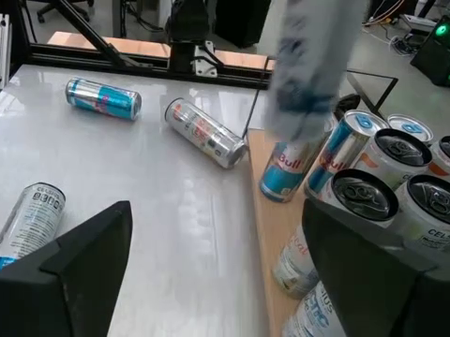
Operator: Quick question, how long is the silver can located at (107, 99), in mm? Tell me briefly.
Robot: It's 142 mm long.
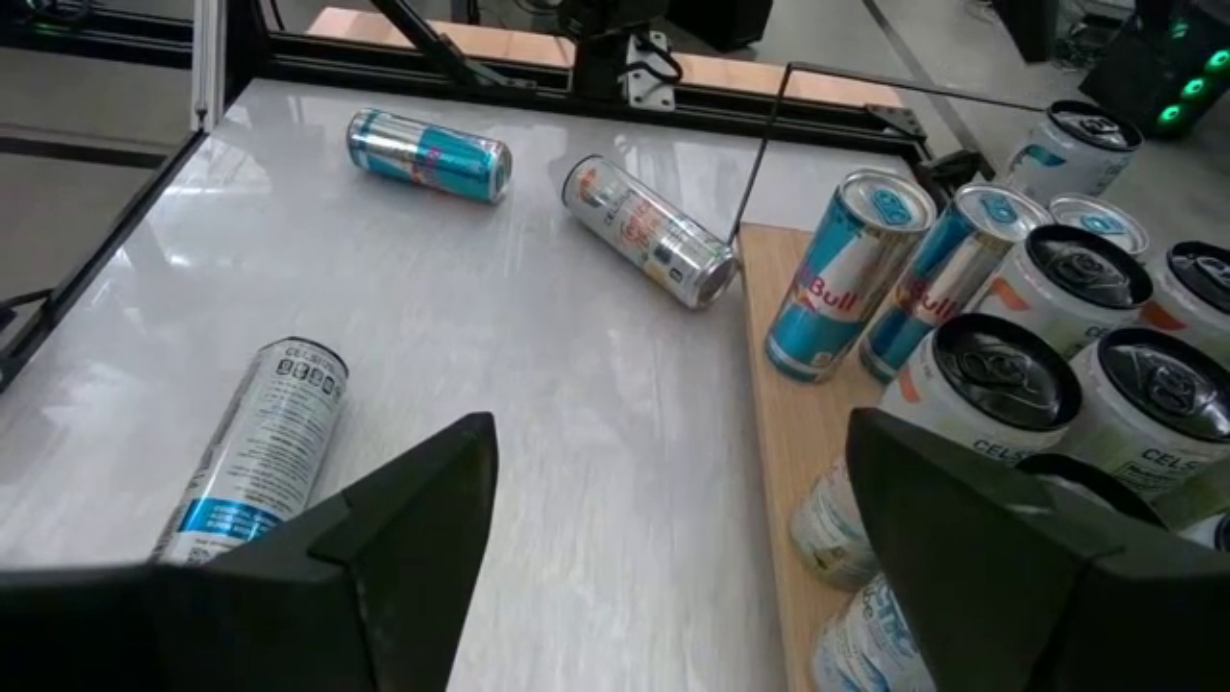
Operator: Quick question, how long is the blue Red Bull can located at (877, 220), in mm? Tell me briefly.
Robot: It's 136 mm long.
